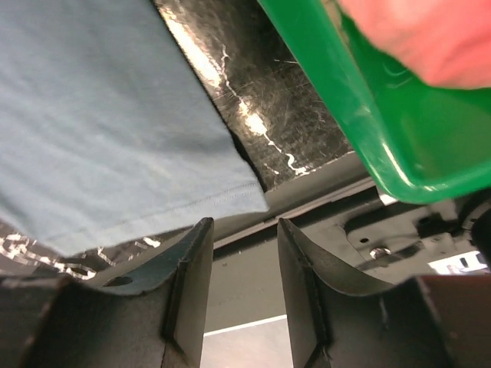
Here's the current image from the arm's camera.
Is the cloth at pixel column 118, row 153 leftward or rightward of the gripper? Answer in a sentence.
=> With respect to the fingers, the cloth at pixel column 118, row 153 is located on the left.
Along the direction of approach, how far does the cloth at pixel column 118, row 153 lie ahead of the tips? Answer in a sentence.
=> Along the gripper's pointing direction, the cloth at pixel column 118, row 153 lies ahead of the fingertips by 52 mm.
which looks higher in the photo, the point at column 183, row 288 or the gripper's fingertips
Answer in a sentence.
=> In the photo, the gripper's fingertips appear higher than the point at column 183, row 288.
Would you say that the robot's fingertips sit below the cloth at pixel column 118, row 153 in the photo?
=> Yes.
